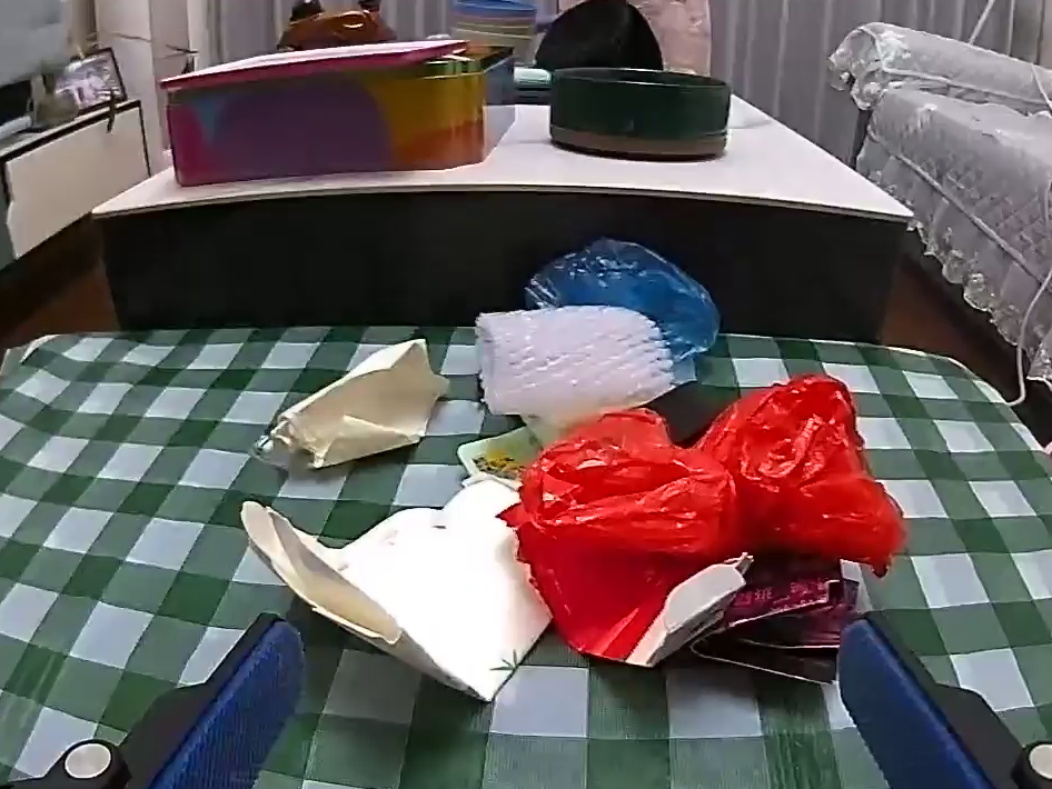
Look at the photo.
Of the right or left border of the picture, which does the dark purple wrapper sit away from?
Left
If the dark purple wrapper must leave the photo by the nearest side, which way does it travel, right or left?
Right
Dragging the colourful box near (328, 112) to the left in the image: away from the centre or toward the centre?
Away from the centre
